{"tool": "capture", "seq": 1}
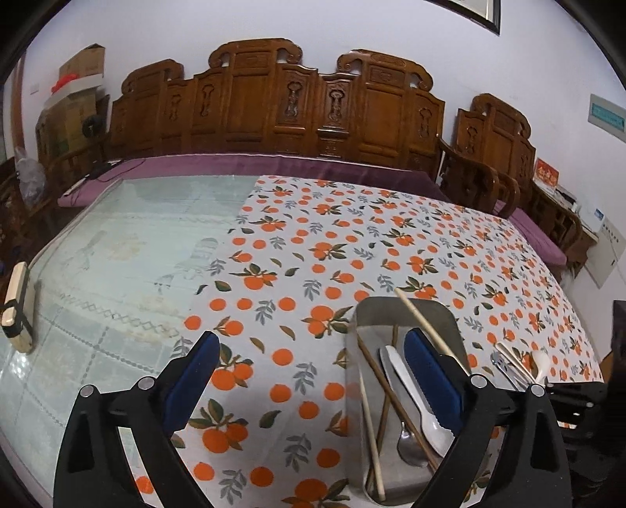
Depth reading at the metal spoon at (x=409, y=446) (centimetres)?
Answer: 17.3
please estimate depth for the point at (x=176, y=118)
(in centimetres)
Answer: 103.2
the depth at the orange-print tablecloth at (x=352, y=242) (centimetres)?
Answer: 41.2
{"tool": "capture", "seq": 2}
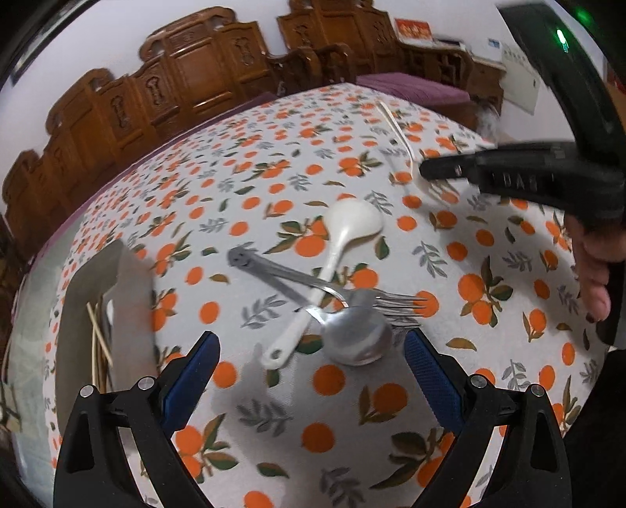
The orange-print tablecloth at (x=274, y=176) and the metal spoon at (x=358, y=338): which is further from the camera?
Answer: orange-print tablecloth
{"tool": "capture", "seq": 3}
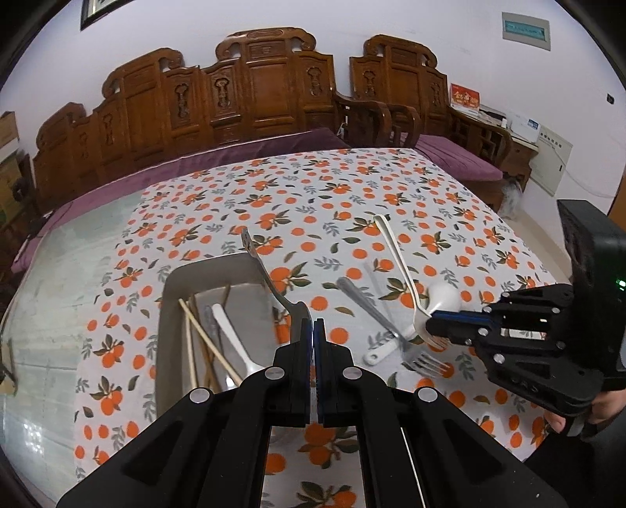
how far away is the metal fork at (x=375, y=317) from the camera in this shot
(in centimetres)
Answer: 27.3
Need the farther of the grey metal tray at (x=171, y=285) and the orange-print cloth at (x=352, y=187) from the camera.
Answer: orange-print cloth
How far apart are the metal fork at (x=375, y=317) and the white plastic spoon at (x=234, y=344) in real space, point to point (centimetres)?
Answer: 16.4
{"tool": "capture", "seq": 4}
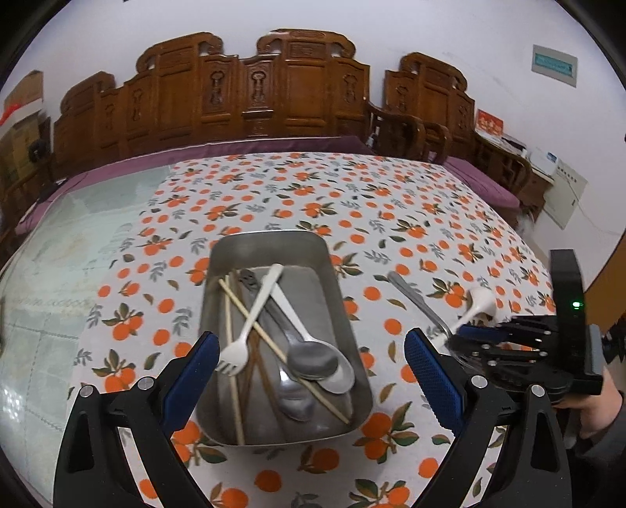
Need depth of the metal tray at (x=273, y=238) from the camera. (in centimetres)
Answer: 26.9
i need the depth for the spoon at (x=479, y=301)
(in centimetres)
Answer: 25.7
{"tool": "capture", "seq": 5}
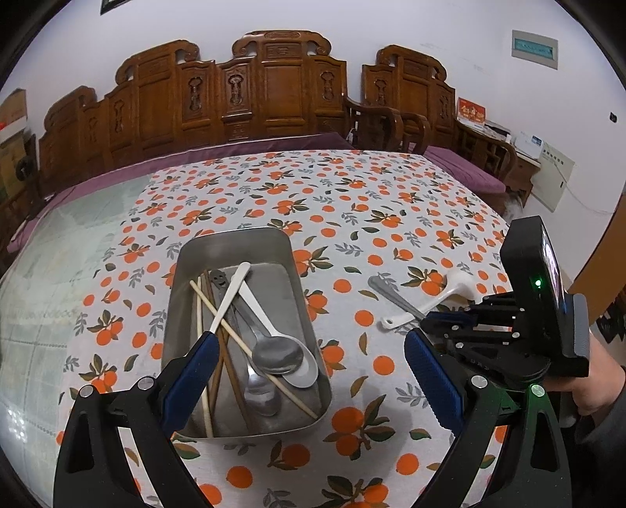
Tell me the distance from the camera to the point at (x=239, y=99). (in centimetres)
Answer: 97.9
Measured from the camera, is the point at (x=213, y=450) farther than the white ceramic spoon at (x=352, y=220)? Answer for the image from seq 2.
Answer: No
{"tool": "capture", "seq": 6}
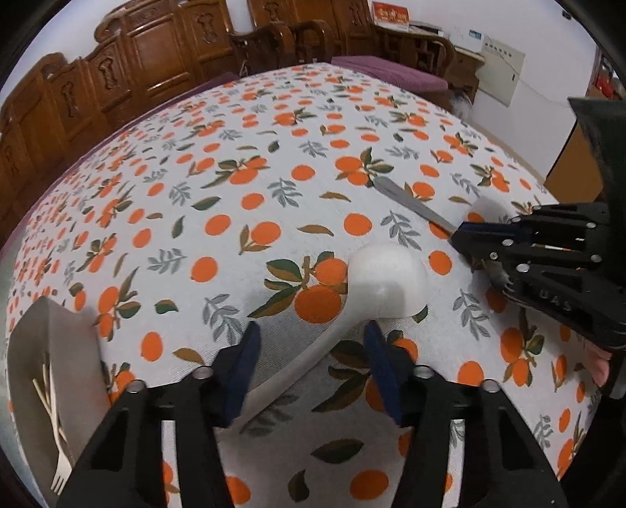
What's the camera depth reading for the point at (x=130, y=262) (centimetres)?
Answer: 16.4
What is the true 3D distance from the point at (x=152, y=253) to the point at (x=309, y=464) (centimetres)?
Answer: 18.9
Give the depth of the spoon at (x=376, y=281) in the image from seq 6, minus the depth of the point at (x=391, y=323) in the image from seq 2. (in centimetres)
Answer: -2.7
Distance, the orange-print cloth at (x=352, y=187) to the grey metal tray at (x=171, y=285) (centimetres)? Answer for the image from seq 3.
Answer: 39.2
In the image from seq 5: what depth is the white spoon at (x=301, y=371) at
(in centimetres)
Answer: 18.9
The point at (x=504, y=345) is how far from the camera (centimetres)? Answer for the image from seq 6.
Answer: 12.0
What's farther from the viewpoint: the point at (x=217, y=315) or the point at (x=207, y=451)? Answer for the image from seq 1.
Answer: point at (x=217, y=315)
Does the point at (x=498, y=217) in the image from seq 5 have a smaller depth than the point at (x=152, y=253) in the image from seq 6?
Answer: No
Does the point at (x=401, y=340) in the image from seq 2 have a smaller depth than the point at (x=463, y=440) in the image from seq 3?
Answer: No
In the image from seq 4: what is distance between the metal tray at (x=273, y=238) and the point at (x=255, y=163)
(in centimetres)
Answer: 36.2
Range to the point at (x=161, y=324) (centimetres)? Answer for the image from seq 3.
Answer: 21.1
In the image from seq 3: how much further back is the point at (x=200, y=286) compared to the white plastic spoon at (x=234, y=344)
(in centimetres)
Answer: 4.7
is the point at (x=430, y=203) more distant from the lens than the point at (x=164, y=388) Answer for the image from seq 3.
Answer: Yes
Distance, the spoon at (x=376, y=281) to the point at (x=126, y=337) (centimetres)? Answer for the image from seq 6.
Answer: 17.8
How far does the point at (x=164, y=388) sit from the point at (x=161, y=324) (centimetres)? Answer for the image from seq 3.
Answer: 6.9
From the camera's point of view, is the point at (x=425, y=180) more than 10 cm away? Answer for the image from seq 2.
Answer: Yes
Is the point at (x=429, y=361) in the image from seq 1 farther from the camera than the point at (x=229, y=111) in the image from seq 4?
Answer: No
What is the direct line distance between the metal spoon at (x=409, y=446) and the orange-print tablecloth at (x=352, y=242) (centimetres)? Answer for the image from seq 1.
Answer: 32.4
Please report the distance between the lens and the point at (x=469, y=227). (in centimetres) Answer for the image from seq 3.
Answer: 39.6
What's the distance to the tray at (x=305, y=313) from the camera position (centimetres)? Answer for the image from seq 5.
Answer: 21.0
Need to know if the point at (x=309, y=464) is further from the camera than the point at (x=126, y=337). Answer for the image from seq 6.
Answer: No
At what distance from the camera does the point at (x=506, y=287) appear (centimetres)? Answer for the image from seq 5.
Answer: 28.7
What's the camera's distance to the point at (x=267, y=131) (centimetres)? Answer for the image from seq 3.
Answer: 109.3
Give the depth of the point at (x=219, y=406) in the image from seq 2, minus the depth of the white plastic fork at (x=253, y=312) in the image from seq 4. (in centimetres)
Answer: -8.7
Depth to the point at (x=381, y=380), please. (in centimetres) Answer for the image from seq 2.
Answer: 13.8
